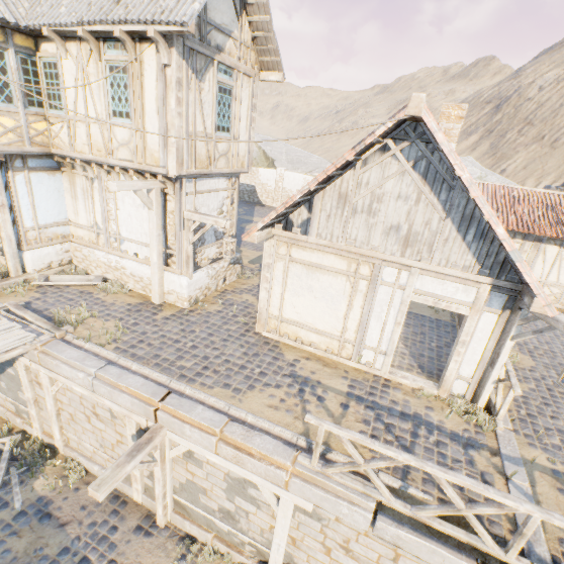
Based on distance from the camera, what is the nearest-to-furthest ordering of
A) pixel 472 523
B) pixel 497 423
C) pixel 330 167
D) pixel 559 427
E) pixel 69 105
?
pixel 472 523, pixel 330 167, pixel 497 423, pixel 559 427, pixel 69 105

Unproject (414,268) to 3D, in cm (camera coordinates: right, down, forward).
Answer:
(289, -29, 700)

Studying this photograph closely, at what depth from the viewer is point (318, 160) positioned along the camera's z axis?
102 ft

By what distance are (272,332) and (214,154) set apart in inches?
215

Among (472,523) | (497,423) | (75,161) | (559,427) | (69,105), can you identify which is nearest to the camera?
(472,523)

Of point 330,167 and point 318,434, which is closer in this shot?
point 318,434

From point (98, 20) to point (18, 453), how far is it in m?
10.9

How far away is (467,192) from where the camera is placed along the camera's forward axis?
18.6 ft

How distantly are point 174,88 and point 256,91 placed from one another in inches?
157

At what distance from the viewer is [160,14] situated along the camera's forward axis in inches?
268

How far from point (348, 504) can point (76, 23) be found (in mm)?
11418

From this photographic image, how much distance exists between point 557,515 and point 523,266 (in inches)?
141

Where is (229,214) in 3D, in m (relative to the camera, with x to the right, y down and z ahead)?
(-1.85, -2.39, 11.56)

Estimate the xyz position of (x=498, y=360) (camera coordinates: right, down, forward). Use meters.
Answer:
(4.57, 1.66, 6.77)

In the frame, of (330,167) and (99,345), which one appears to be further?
(99,345)

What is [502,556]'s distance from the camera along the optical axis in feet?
14.6

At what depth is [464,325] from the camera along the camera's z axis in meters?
6.97

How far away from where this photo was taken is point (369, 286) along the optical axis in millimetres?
7576

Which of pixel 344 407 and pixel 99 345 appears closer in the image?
pixel 344 407

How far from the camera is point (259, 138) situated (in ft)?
115

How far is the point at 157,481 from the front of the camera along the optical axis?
683 centimetres

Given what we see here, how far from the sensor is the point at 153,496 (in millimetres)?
7668

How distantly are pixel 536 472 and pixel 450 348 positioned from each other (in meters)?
4.12
